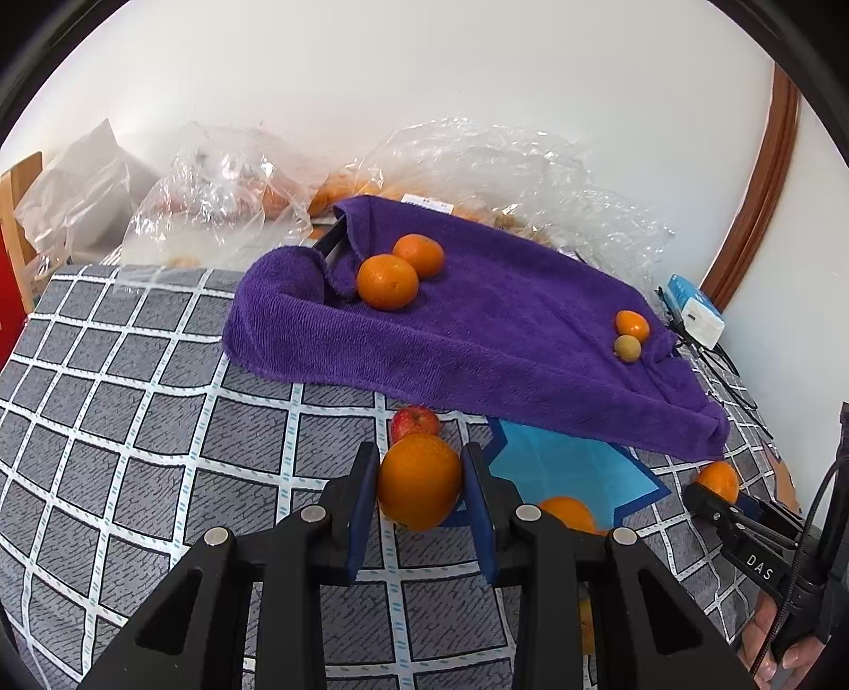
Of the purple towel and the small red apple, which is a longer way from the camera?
The purple towel
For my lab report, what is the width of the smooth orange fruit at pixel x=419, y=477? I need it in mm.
28 mm
